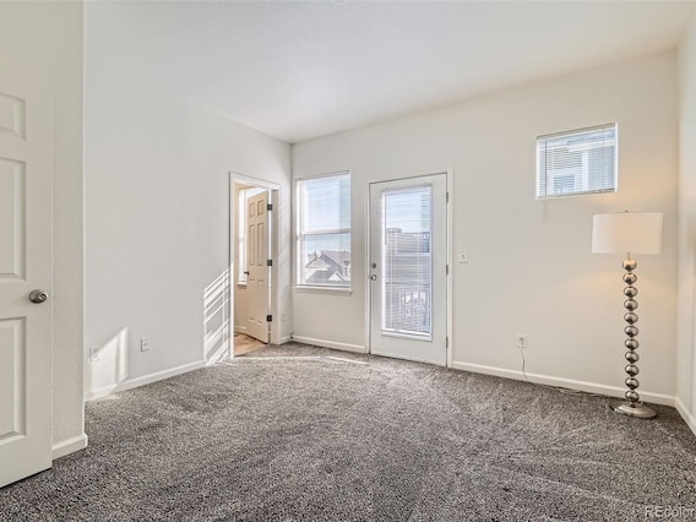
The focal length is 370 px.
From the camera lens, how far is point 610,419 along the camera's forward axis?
2.66m

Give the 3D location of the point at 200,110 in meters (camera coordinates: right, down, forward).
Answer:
(-1.53, -1.54, 3.75)

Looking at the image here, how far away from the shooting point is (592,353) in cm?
319

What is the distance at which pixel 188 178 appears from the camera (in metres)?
3.65

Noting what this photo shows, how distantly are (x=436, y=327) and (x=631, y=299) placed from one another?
1.65 m

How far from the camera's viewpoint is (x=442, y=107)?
3852mm

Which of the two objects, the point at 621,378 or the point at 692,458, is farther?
the point at 621,378

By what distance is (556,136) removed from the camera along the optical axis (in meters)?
3.35

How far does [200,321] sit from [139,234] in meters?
1.07

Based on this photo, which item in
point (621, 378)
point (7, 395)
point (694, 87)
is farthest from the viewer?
point (621, 378)

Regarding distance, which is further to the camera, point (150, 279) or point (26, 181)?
point (150, 279)

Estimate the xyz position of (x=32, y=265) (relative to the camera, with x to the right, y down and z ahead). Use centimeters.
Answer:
(-161, 2, 182)

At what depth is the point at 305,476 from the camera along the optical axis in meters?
1.90

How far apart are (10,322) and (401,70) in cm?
311

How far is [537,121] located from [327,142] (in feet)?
7.65

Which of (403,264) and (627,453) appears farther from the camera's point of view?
(403,264)

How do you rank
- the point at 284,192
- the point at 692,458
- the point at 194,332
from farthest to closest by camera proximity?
the point at 284,192 → the point at 194,332 → the point at 692,458

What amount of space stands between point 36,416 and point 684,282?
4143 millimetres

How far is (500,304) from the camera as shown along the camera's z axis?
3.58 meters

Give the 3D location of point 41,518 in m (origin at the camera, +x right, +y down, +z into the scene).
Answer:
(-1.32, 1.11, 1.53)

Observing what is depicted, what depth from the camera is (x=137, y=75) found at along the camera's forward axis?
119 inches

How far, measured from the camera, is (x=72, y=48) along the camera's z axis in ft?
6.67

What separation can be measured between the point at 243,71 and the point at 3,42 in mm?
1589
